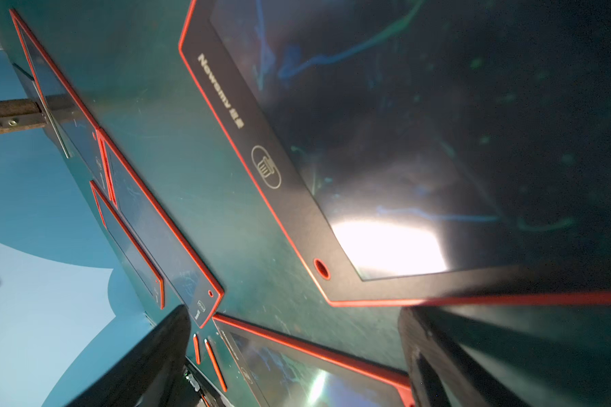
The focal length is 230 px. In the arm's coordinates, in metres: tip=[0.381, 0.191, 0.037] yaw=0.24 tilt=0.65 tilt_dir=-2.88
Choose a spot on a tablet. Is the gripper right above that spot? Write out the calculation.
Tablet: pixel (417, 129)
Where the gripper would land: (331, 283)
Error right in the image ≈ 0.022 m
Error up in the image ≈ 0.073 m
Image right, in the arm's axes = (cos(yaw), sin(yaw)) = (cos(0.24), sin(0.24)) = (0.971, 0.238)
Image up, in the arm's axes = (-sin(yaw), cos(yaw)) = (-0.238, 0.971)
Move = error right × image right + error up × image up = 0.022 × (0.971, 0.238) + 0.073 × (-0.238, 0.971) = (0.004, 0.076) m
Target = tip + move = (0.381, 0.191) + (0.004, 0.076) = (0.385, 0.267) m
Length of the move = √(0.004² + 0.076²) = 0.076 m
Lined up (within 0.02 m)? 0.076 ≥ 0.02, so no
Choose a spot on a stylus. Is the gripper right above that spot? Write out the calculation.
Stylus: pixel (208, 346)
Where the gripper would land: (331, 283)
Error right in the image ≈ -0.175 m
Error up in the image ≈ -0.242 m
Image right, in the arm's axes = (cos(yaw), sin(yaw)) = (cos(0.24), sin(0.24)) = (0.971, 0.238)
Image up, in the arm's axes = (-sin(yaw), cos(yaw)) = (-0.238, 0.971)
Move = error right × image right + error up × image up = -0.175 × (0.971, 0.238) + (-0.242) × (-0.238, 0.971) = (-0.112, -0.277) m
Target = tip + move = (0.381, 0.191) + (-0.112, -0.277) = (0.269, -0.086) m
Length of the move = √((-0.112)² + (-0.277)²) = 0.299 m
Lined up (within 0.02 m)? 0.299 ≥ 0.02, so no
